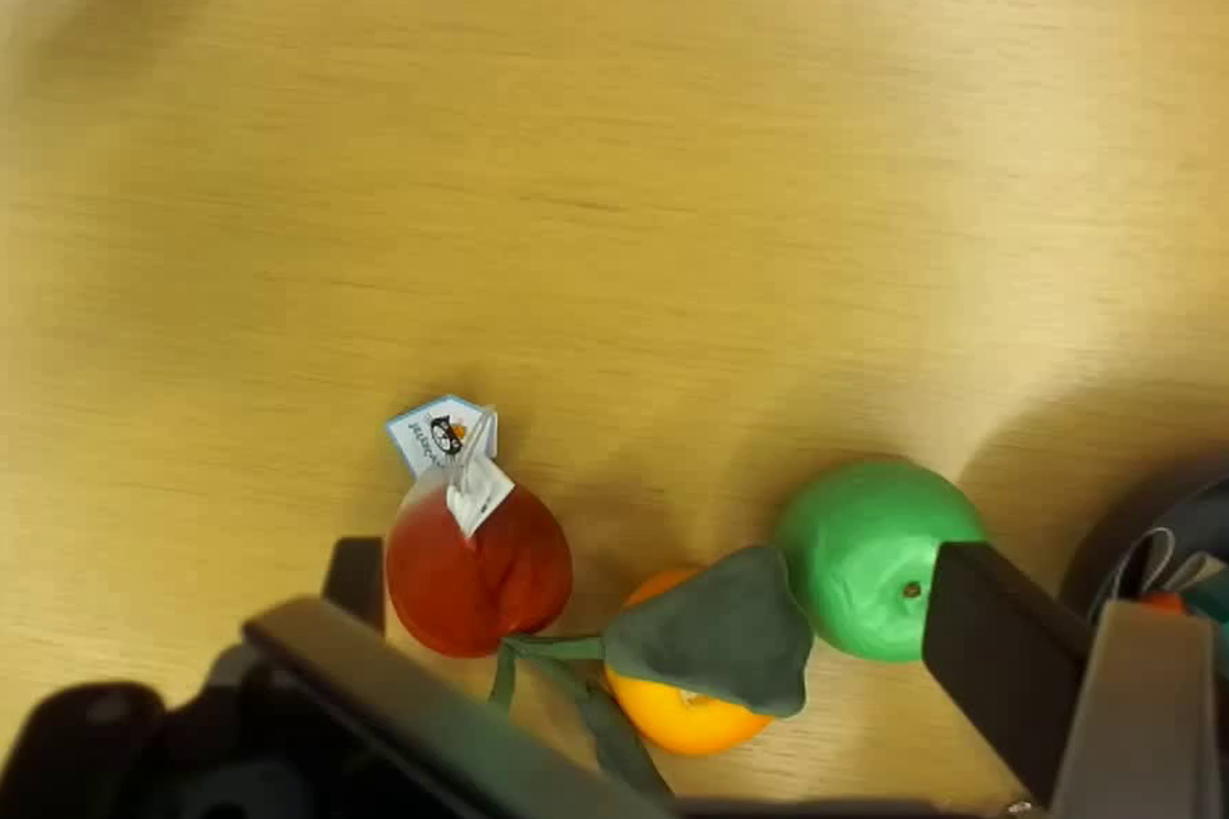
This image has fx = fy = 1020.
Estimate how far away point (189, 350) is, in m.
0.46
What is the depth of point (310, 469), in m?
0.47
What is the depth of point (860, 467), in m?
0.41
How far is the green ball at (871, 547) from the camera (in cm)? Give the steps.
Physical span ≈ 7.6 cm
Edge pixels: (822, 637), (917, 465)
Span in pixels = sqrt((917 - 822)^2 + (637 - 465)^2) = 196 px
Distance = focal length * physical span / span in pixels = 1020 * 7.6 / 196 = 39.6 cm
